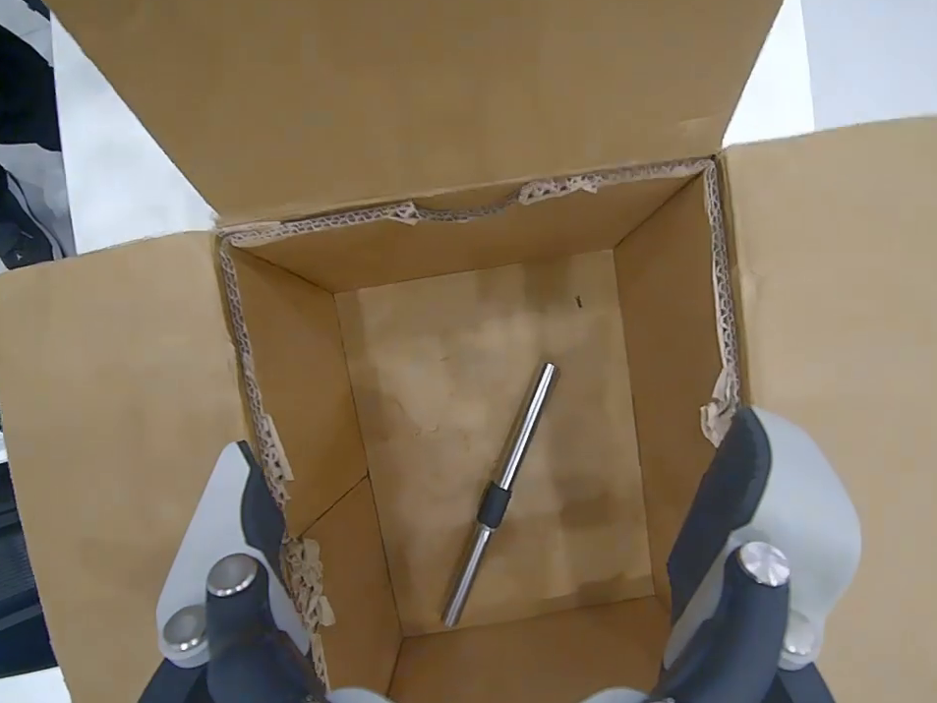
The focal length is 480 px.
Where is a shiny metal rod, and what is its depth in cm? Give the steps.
Location: (497, 493)
Opposite edges: (446, 626), (548, 363)
Size in the image = √((548 - 446)² + (626 - 363)²) = 282 px
Physical size ≈ 21.8 cm
Depth = focal length · physical size / size in the image = 480 · 21.8 / 282 = 37.1 cm
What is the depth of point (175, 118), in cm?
15.3
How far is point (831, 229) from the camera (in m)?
0.211
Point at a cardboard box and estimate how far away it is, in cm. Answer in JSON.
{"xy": [480, 89], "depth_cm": 16.4}
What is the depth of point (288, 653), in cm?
7.5
